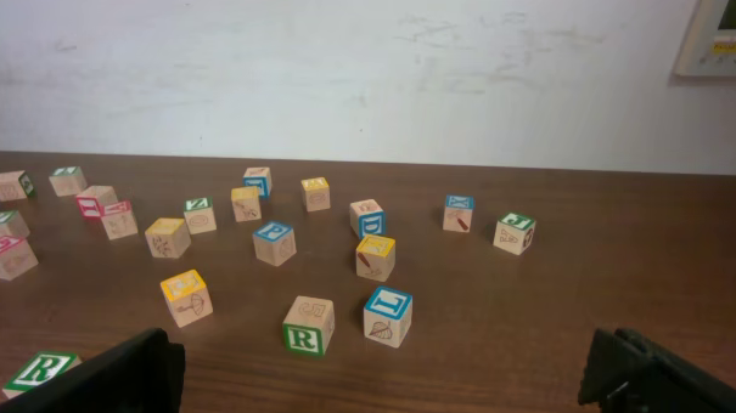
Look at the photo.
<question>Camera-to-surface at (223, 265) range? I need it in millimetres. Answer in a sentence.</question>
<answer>It's roughly 403 millimetres from the lens.</answer>
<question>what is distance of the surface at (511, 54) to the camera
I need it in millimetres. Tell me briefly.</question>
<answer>539 millimetres.</answer>
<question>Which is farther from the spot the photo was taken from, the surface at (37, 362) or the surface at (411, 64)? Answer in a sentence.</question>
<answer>The surface at (411, 64) is farther.</answer>
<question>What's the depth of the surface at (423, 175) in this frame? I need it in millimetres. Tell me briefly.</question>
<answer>Close to 592 millimetres.</answer>
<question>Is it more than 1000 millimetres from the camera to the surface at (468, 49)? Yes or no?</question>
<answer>No</answer>
